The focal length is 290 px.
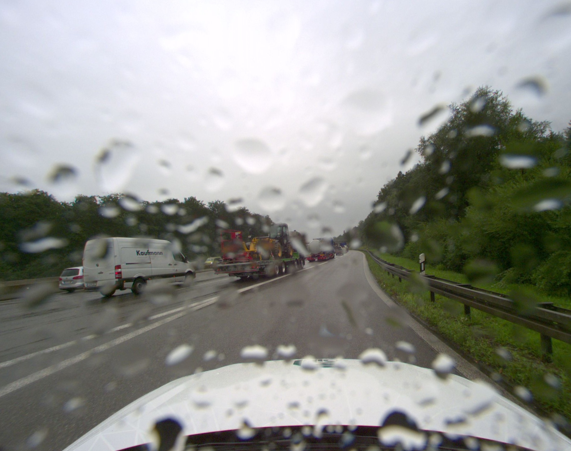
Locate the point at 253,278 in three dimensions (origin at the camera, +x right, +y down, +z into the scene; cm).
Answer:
(-159, 277, 1515)

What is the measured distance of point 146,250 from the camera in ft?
48.2

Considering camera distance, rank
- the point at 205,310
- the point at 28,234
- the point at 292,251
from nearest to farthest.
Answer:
the point at 205,310, the point at 292,251, the point at 28,234

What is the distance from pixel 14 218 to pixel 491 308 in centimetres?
10289

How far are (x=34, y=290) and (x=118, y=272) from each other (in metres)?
11.2

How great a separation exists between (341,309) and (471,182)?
88.2 feet

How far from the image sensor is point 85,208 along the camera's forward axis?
275 feet

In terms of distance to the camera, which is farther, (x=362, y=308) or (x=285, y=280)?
(x=285, y=280)

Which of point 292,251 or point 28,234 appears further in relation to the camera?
point 28,234

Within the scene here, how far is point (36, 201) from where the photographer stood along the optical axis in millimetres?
81030

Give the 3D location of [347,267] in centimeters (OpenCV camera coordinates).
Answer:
(521, 342, 2321)

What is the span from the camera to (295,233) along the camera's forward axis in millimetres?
23622

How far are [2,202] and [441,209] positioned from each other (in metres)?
93.7

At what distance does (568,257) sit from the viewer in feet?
24.0

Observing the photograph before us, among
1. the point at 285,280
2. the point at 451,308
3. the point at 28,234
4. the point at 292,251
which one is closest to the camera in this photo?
the point at 451,308

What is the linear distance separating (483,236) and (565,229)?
11.6 ft

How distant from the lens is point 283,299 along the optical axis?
8725 millimetres

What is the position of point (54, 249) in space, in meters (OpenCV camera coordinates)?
(-57.30, 6.45, 78.67)

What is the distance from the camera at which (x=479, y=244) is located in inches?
503

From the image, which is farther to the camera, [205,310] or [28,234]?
[28,234]

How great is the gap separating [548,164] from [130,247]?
1743cm

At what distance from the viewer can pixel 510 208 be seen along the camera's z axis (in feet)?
32.9

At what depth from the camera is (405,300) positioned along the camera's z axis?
7.55 meters
